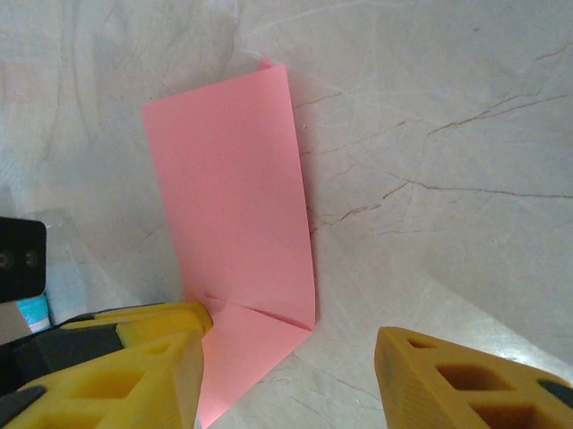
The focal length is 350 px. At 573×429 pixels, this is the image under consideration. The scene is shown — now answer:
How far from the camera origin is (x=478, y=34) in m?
0.087

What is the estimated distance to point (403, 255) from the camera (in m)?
0.112

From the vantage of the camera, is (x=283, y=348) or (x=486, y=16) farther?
(x=283, y=348)

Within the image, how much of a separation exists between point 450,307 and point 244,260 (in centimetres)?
9.0

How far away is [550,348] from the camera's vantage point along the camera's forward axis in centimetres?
9.0

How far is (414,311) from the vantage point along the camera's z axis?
0.373 feet

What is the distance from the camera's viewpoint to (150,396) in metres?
0.062

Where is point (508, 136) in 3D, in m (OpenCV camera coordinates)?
(0.057, -0.020, 0.087)

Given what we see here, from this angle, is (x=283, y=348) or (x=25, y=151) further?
(x=25, y=151)

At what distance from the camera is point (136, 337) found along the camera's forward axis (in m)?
0.152

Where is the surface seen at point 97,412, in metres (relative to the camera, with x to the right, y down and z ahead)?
(-0.031, 0.033, 0.058)

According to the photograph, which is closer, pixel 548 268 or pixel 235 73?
pixel 548 268

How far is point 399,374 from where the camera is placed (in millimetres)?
75

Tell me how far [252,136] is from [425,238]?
0.256 ft

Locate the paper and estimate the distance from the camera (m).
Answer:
(233, 197), 0.160 m

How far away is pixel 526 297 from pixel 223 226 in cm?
12.2

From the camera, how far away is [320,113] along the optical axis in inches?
4.81

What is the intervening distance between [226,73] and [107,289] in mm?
222
